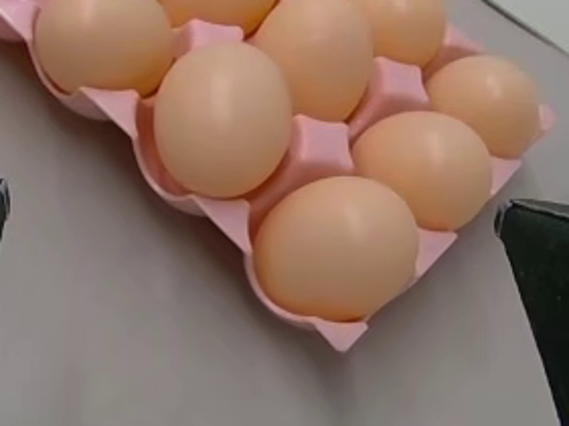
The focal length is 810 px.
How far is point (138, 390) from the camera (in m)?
0.21
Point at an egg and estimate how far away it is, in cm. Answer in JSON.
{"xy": [223, 116], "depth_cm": 21.4}
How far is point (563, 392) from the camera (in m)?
0.09
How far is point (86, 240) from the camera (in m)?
0.24
